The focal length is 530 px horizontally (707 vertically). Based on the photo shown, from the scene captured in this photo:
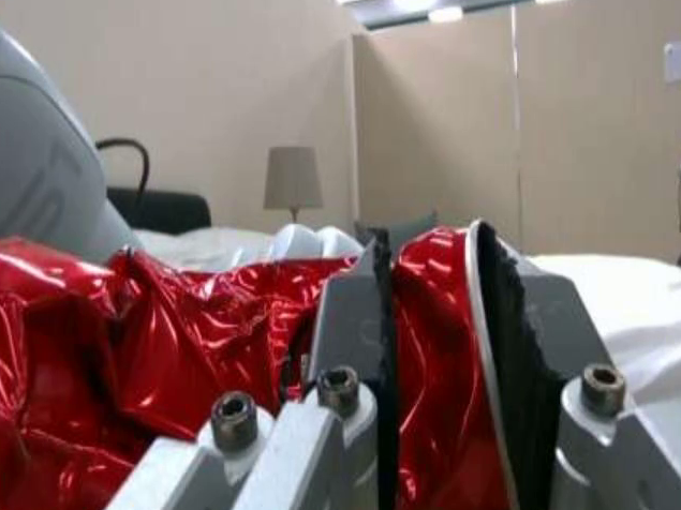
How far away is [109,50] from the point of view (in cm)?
207.7

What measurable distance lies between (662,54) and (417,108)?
162.0 centimetres

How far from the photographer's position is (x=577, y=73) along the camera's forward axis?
3.341 meters

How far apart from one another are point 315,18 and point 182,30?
1289 millimetres

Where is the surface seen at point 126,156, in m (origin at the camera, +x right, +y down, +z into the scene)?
(-0.819, -0.282, 2.115)

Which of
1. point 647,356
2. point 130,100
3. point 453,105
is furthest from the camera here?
point 453,105

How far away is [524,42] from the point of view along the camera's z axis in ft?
11.481

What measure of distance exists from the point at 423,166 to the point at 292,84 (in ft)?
3.561

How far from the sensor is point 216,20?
8.607 feet

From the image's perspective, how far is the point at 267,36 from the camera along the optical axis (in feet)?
9.871

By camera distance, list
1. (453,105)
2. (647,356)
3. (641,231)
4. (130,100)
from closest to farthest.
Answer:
(647,356)
(130,100)
(641,231)
(453,105)

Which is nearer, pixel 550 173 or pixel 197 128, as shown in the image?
pixel 197 128

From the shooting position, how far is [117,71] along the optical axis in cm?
210.7

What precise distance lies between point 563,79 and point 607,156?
487mm

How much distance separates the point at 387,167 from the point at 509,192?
91.5 centimetres

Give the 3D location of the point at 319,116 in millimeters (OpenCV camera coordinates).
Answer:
(-132, -695, 3557)

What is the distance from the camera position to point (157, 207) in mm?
2218

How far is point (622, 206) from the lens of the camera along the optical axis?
320.0 centimetres

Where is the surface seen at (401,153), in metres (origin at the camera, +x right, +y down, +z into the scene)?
(0.462, -0.560, 3.866)

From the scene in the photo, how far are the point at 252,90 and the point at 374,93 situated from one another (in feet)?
4.356

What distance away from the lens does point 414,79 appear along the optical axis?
3.839 meters

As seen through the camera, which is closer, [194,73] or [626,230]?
[194,73]

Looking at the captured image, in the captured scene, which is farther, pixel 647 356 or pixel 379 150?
pixel 379 150
